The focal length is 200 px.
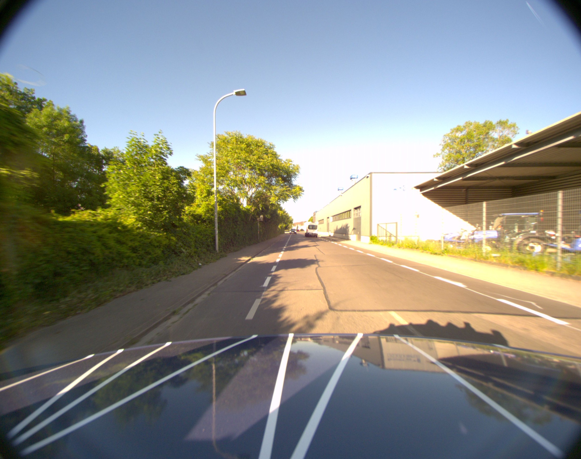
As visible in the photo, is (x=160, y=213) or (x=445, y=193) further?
(x=445, y=193)

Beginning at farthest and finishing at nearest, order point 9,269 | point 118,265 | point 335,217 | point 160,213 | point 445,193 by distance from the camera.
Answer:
point 335,217 → point 445,193 → point 160,213 → point 118,265 → point 9,269

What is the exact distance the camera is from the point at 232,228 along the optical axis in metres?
14.1

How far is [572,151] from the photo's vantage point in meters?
9.71

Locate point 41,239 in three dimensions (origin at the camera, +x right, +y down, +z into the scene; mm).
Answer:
(-4398, 144, 3586)

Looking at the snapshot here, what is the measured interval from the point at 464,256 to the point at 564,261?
3.44 meters

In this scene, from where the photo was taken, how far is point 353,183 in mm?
30649

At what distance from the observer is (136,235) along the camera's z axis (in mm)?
6039

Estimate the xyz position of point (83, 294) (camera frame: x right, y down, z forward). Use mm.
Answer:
(-4209, 1263, 4136)

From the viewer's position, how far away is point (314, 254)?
40.0 feet

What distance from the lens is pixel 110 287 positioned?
15.1 ft

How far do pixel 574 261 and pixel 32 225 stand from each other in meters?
12.8

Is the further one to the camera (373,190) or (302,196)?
(373,190)

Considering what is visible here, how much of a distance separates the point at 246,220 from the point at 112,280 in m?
12.9

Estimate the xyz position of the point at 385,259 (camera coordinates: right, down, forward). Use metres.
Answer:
(4.61, 1.37, 9.98)

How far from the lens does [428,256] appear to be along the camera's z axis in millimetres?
11184

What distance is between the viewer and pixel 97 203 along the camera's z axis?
28173 mm

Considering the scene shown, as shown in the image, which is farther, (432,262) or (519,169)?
(519,169)

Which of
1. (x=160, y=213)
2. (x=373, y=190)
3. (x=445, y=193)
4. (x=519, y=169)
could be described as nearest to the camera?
(x=160, y=213)

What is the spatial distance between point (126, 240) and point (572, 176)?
23656mm

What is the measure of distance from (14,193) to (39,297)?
179 cm

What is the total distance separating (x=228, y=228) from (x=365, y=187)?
52.4 feet

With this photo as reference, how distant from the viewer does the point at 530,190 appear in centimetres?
1501
